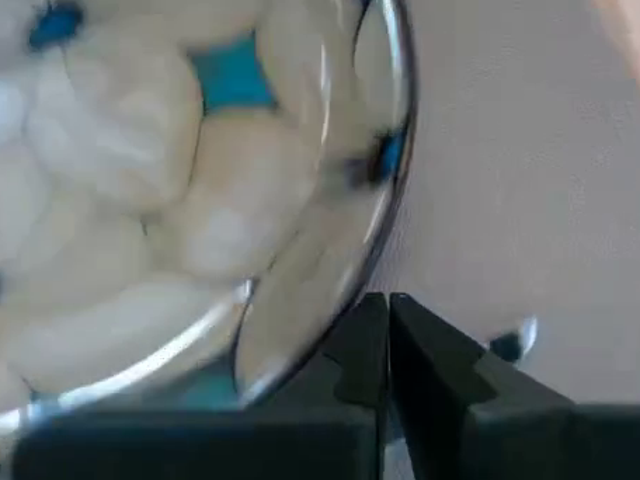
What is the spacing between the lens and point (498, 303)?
0.396 feet

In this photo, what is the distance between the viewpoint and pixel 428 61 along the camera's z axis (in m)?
0.144

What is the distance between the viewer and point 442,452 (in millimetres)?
66

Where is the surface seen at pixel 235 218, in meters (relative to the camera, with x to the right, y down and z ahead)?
(-0.022, -0.006, 0.123)

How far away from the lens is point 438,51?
0.144 m

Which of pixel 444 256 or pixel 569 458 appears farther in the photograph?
pixel 444 256

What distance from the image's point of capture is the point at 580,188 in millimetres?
129

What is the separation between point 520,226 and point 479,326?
31mm

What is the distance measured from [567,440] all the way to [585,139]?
0.404 ft

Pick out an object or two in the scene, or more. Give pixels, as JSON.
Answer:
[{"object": "plate", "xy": [149, 228]}]

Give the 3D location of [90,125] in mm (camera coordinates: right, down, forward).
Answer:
(-63, -32, 129)

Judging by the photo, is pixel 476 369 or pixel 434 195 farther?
pixel 434 195

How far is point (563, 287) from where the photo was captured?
121 mm

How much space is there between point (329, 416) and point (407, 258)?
0.094 m

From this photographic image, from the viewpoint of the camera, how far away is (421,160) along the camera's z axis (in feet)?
0.439

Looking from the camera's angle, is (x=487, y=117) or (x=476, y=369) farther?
(x=487, y=117)

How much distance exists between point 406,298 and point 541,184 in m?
0.062

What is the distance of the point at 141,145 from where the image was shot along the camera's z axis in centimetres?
12.7
